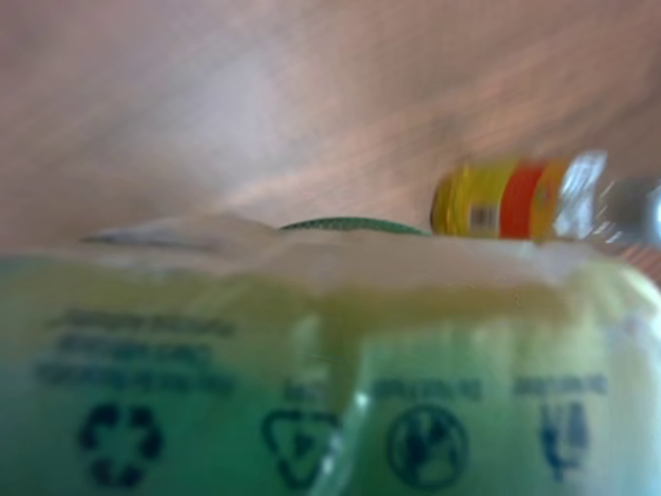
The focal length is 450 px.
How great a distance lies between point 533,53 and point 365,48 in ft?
0.451

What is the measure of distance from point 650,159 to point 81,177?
438 millimetres

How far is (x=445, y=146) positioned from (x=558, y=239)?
0.131m

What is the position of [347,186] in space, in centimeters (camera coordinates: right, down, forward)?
(1.2, -4.2, 30.5)

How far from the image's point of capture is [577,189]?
204 mm

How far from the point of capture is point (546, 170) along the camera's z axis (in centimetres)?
22.8

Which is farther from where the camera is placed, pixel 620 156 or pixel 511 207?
pixel 620 156

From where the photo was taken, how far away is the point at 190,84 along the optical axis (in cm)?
27.3

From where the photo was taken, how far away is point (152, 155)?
0.271 m

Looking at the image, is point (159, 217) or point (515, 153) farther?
point (515, 153)

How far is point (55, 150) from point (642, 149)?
44.0 cm

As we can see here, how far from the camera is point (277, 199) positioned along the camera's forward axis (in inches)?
11.54

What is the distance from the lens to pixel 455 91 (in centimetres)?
32.1

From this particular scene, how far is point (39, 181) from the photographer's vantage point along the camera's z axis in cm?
25.6

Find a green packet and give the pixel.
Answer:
(302,372)

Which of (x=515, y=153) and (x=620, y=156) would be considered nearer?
(x=515, y=153)

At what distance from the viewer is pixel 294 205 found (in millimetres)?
296

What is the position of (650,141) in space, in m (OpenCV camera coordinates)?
(0.276, -0.092, 0.375)
